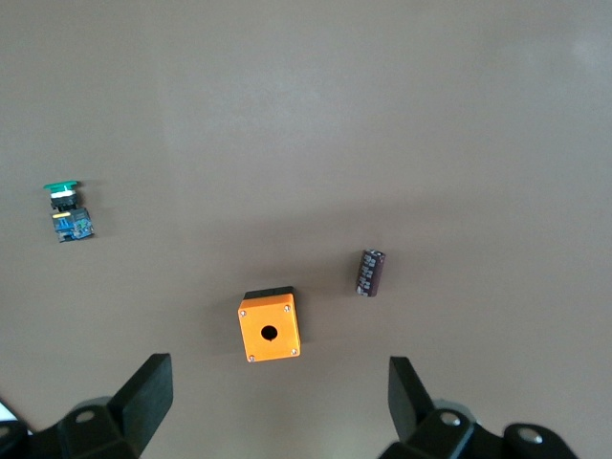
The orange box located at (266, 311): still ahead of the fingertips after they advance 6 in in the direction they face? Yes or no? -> yes
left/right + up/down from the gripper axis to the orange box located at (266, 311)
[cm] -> left 4 cm, down 8 cm
